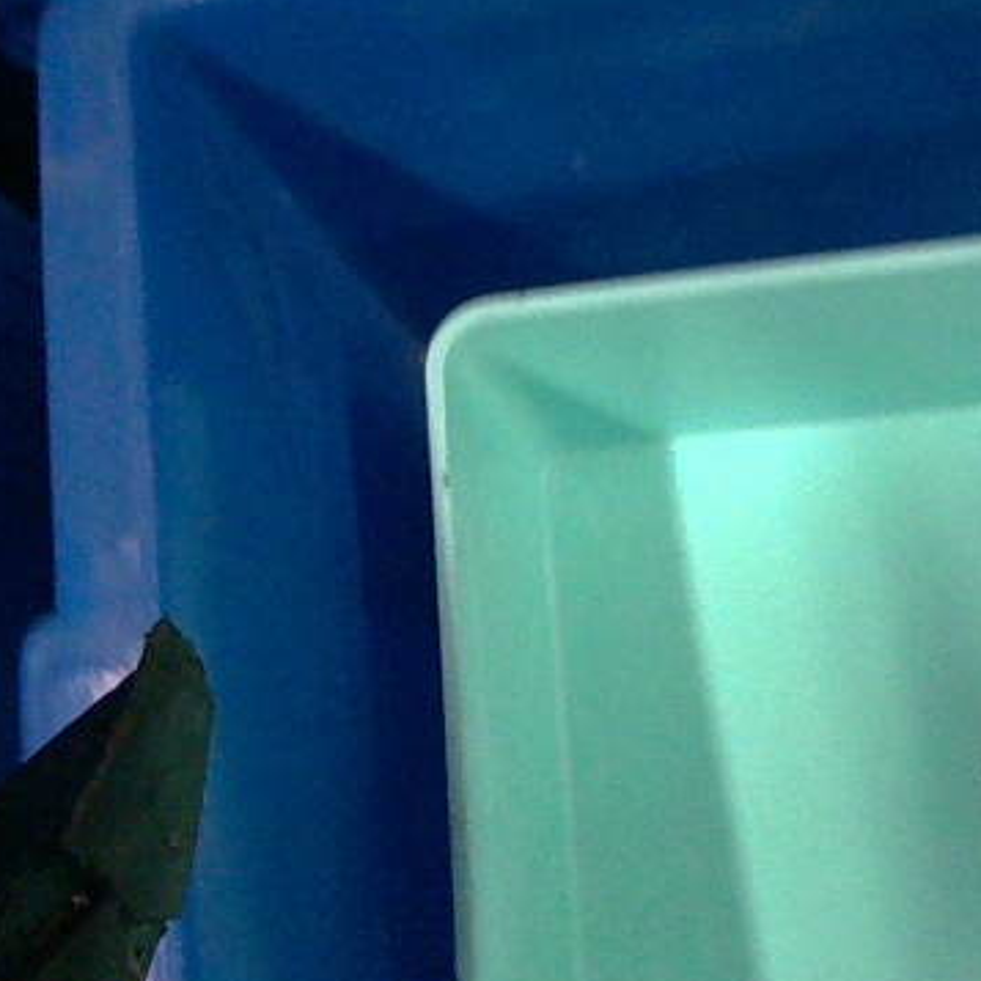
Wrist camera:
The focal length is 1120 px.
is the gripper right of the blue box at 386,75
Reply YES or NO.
YES

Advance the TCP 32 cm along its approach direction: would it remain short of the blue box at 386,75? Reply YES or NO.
NO

